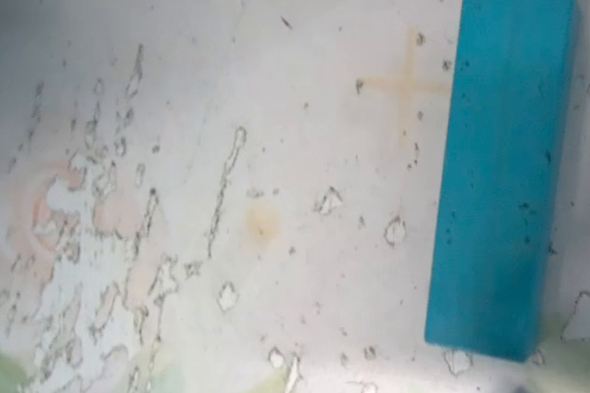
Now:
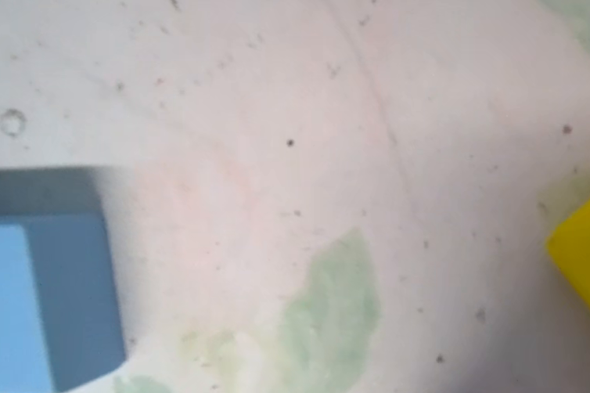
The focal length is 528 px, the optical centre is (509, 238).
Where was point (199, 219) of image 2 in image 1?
out of view
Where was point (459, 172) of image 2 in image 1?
out of view
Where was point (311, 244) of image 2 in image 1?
out of view
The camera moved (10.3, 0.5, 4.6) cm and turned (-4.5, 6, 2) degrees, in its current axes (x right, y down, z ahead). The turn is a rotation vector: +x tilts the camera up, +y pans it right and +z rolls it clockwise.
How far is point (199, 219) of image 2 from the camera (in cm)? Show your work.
Same point in image 1: out of view, so can't triangulate
Depth by eye ≈ 9.6 cm
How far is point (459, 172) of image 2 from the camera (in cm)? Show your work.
Same point in image 1: out of view, so can't triangulate
Depth by eye ≈ 9.0 cm
